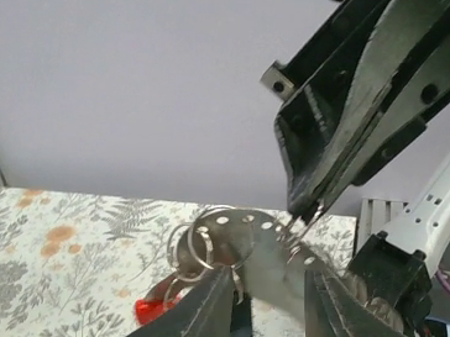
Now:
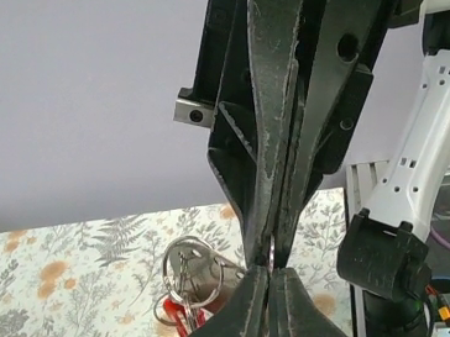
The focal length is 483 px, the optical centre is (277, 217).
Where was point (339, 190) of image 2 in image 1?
[352, 219]
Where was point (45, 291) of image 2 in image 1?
[48, 251]
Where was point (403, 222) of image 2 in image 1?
[417, 251]
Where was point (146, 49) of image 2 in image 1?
[203, 46]
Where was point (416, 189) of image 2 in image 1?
[435, 224]
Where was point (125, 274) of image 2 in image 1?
[130, 251]
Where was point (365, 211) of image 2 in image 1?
[383, 233]
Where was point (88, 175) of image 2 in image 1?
[115, 152]
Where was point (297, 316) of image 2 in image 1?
on the gripper
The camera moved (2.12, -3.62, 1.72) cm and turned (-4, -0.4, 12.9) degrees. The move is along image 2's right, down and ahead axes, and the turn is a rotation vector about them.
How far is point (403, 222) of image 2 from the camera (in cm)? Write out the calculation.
Same point in image 1: (417, 251)
Lens distortion: small
Corrected for the turn = (417, 251) rotated by (4, 0.4, -12.9) degrees = (421, 185)
Parallax in y = 185 - 222 = -37 px
Pixels from centre = 185 - 217 = -32 px
Depth = (focal length * move down - pixels from centre * move ahead) / parallax = (483 * (-3.62) - (-32) * 1.72) / (-37) = (-1748.46 - (-55.04)) / (-37) = -1693.42 / (-37) = 45.8 cm
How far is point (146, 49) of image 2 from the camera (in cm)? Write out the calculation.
Same point in image 1: (203, 46)
Lens distortion: small
Corrected for the turn = (203, 46) rotated by (4, 0.4, -12.9) degrees = (163, 29)
Parallax in y = 29 - 49 = -20 px
Pixels from centre = 29 - 217 = -188 px
Depth = (focal length * move down - pixels from centre * move ahead) / parallax = (483 * (-3.62) - (-188) * 1.72) / (-20) = (-1748.46 - (-323.36)) / (-20) = -1425.1 / (-20) = 71.3 cm
